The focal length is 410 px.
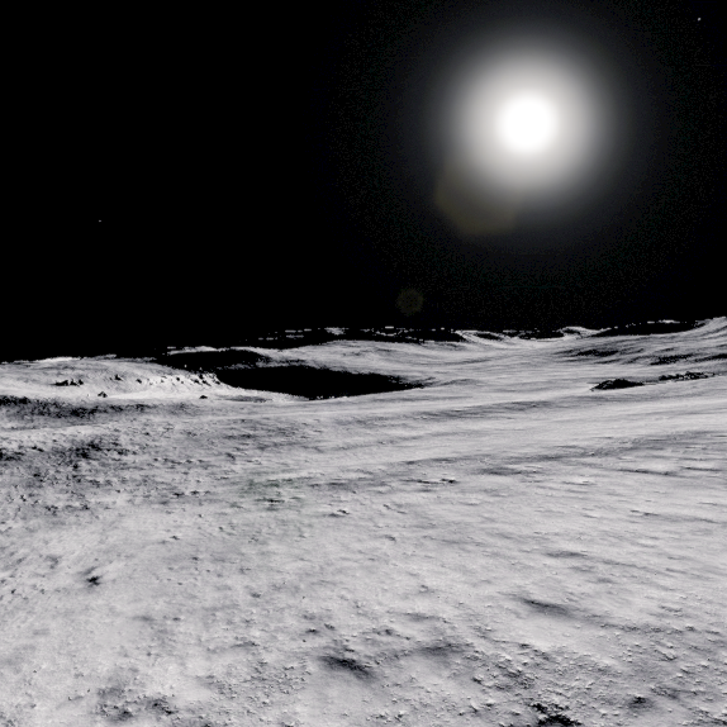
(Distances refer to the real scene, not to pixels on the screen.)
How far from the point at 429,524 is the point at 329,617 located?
588cm

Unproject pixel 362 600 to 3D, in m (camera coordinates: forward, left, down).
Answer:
(9.59, -0.02, 5.53)

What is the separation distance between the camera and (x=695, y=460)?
58.8ft

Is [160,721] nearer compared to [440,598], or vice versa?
[160,721]

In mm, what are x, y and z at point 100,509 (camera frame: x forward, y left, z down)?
(24700, 15281, 8612)

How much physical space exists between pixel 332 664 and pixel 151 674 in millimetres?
3463

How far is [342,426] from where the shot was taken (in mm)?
49855

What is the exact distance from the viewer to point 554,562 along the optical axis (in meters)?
10.2

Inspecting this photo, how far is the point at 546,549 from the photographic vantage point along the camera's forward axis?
11029 millimetres

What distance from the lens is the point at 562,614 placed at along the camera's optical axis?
26.2 feet

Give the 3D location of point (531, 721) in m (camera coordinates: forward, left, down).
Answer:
(5.68, -2.34, 4.96)

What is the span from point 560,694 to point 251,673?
17.0 feet

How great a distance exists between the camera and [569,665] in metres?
6.62

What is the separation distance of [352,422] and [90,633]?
42476mm

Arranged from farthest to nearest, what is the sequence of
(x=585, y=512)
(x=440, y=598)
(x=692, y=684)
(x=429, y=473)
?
(x=429, y=473) > (x=585, y=512) > (x=440, y=598) > (x=692, y=684)

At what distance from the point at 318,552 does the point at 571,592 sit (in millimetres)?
7335

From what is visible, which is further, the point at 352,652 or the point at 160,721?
the point at 352,652

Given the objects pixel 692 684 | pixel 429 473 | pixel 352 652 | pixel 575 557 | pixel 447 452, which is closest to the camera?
pixel 692 684

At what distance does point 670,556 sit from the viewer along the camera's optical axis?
31.9 feet

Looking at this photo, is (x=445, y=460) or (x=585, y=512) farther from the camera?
(x=445, y=460)

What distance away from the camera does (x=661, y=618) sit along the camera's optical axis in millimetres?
7477

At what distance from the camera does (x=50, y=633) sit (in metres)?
10.2

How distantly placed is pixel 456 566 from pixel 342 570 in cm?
312
